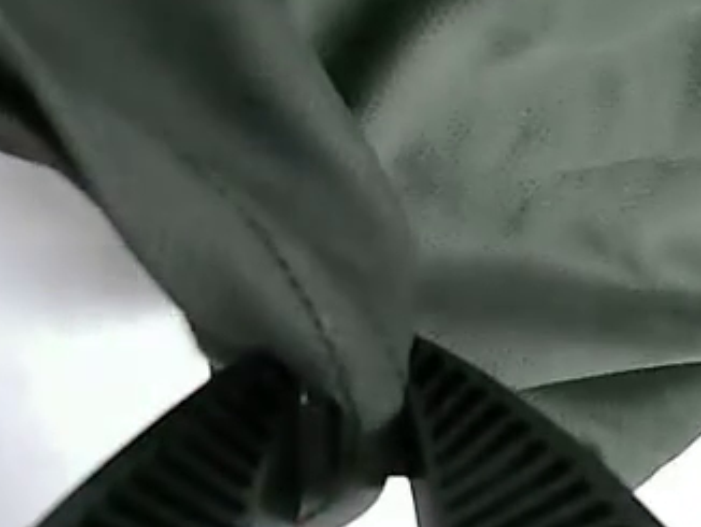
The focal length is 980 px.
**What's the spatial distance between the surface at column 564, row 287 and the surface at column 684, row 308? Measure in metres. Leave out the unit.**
0.024

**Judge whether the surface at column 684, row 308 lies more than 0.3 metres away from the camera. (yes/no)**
No

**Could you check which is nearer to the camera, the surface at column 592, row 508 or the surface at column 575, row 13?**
surface at column 592, row 508

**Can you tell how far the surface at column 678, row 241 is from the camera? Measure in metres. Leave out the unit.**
0.181

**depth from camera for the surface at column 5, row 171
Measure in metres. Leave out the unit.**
0.173

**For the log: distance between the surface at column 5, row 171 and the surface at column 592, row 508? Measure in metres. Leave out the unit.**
0.121

